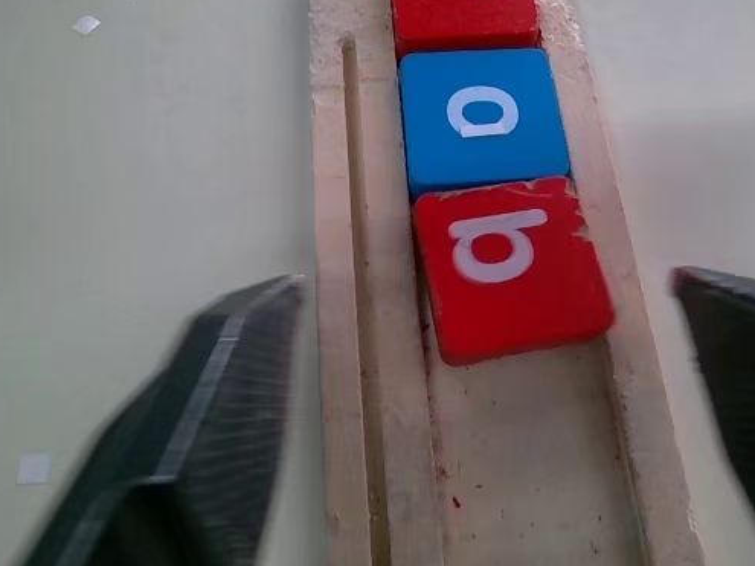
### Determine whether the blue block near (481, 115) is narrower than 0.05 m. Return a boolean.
true

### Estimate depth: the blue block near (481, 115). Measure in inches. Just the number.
4.8

